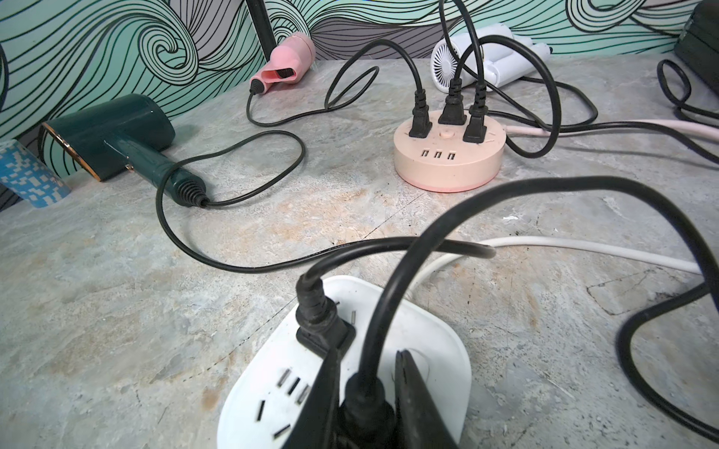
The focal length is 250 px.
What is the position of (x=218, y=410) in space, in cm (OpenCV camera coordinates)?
(-8.2, 9.9, 14.1)

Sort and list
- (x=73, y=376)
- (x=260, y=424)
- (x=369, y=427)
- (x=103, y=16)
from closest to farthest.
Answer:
(x=369, y=427), (x=260, y=424), (x=73, y=376), (x=103, y=16)

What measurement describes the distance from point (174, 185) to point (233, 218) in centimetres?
7.0

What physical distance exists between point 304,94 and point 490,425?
1.672ft

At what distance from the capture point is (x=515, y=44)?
0.186 metres

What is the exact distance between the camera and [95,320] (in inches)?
7.64

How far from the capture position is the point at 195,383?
0.501ft

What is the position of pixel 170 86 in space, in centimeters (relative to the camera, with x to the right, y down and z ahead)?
(-40.8, -26.4, 52.8)

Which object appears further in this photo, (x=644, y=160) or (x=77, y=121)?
(x=77, y=121)

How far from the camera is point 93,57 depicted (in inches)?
16.85

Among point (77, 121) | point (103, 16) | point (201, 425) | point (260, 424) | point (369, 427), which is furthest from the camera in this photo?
point (103, 16)

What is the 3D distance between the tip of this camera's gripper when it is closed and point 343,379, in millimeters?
28

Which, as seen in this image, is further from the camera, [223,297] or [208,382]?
[223,297]

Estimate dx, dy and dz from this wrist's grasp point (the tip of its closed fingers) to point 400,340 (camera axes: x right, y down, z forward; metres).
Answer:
(0.017, 0.004, 0.029)

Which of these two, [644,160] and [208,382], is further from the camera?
[644,160]

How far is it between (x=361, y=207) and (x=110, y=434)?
212mm

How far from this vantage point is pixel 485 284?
6.74 inches

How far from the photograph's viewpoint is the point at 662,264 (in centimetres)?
16.5

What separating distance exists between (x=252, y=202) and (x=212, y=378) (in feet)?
0.528

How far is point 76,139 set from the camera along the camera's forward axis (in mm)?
303

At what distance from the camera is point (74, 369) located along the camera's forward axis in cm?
17.0

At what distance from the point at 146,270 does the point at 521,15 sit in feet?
2.201

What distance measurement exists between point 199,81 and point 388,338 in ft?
2.264

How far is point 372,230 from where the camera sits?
0.219m

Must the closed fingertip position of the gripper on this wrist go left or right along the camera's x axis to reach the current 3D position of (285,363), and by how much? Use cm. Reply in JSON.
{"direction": "left", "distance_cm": 4.0}

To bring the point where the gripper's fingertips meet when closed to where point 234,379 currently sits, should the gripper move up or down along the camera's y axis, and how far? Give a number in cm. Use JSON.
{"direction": "down", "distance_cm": 3.8}

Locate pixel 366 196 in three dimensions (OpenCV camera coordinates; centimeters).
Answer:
(0.2, -2.4, 25.1)
